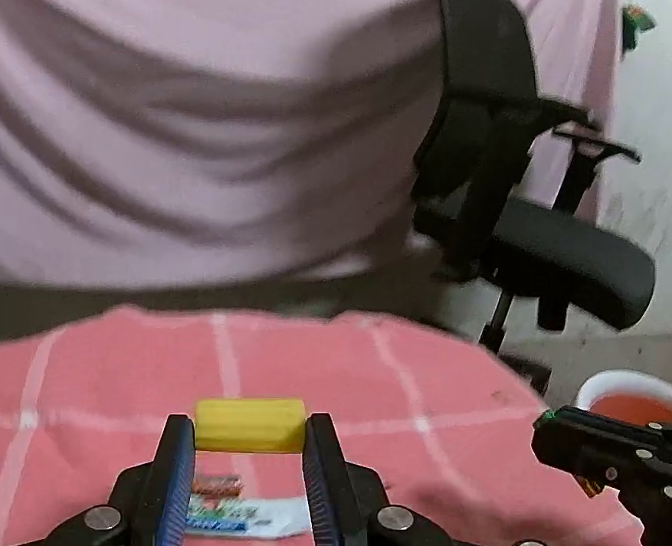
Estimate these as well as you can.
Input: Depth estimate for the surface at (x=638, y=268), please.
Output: 720 millimeters.
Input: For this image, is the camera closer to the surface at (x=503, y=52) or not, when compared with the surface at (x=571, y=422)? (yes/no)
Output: No.
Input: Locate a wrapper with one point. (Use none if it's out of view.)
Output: (x=240, y=518)
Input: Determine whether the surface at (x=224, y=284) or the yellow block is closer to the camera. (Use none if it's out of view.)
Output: The yellow block.
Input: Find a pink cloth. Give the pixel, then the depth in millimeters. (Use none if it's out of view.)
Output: (x=86, y=406), 195 millimeters
